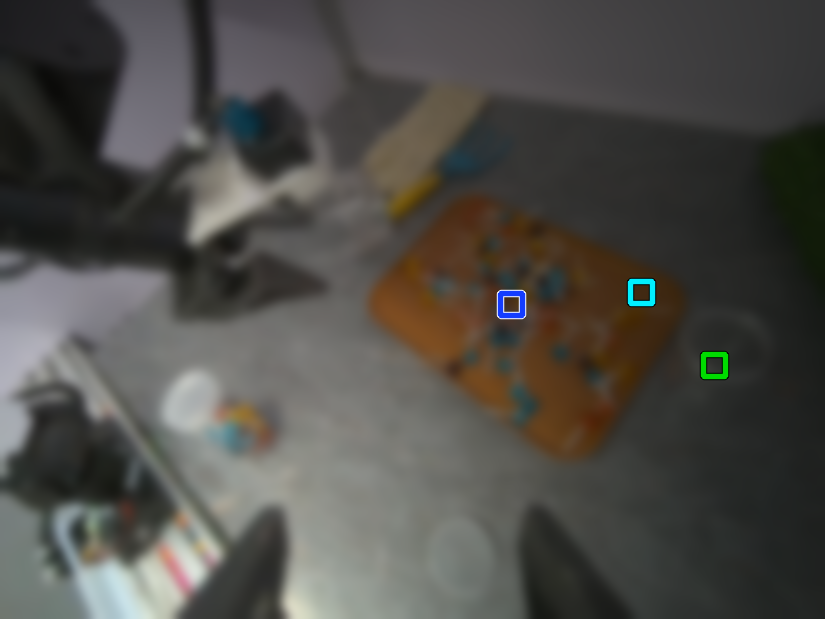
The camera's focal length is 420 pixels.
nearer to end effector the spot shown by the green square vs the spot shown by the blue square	the spot shown by the green square
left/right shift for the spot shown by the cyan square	25.6 centimeters right
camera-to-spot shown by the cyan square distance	45.4 centimeters
